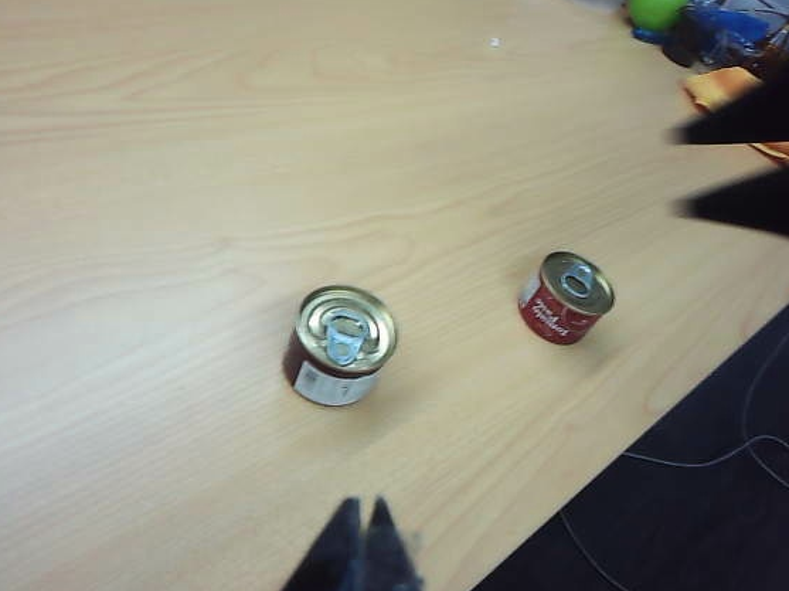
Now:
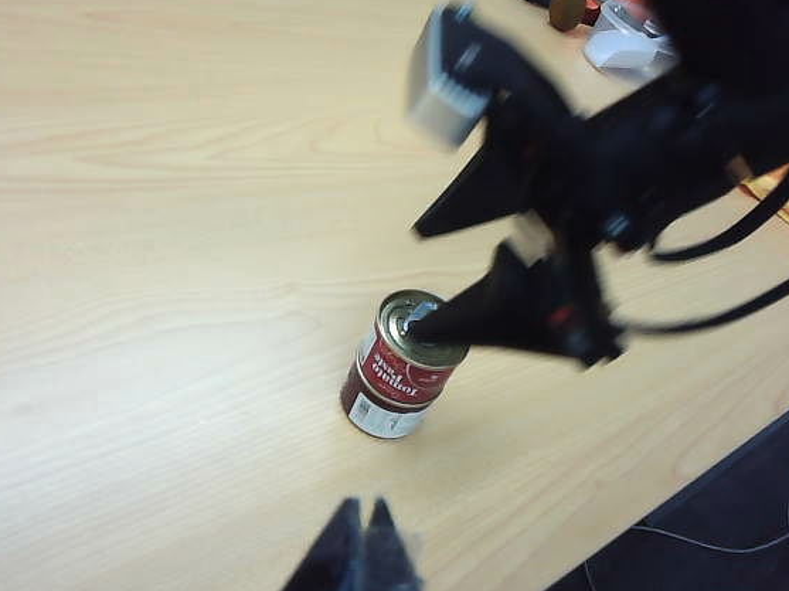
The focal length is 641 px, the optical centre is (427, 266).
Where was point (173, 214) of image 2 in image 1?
[81, 167]
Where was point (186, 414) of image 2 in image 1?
[111, 395]
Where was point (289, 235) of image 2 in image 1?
[219, 184]
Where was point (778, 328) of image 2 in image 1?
[740, 251]
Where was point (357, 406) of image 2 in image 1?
[303, 375]
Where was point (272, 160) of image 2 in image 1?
[195, 100]
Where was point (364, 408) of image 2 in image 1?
[311, 377]
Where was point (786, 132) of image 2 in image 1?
moved
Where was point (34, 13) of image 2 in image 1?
out of view
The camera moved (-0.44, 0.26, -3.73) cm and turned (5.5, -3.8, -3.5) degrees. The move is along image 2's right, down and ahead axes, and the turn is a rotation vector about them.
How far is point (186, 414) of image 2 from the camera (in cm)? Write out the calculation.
Same point in image 1: (111, 395)
Lens distortion: small
Without the rotation = (111, 395) rotated by (-5.5, 3.8, 3.5) degrees = (147, 437)
Shift in x = 147 - 186 = -39 px
Pixels from centre = 147 - 427 = -280 px
Depth = (focal length × move right - pixels from centre × move ahead) / shift = (641 × (-0.44) - (-280) × (-3.73)) / (-39) = (-282.04 - 1044.4) / (-39) = -1326.44 / (-39) = 34.0 cm
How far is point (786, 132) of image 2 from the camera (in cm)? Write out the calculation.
Same point in image 1: it moved, so can't triangulate
Depth by eye ≈ 24.0 cm
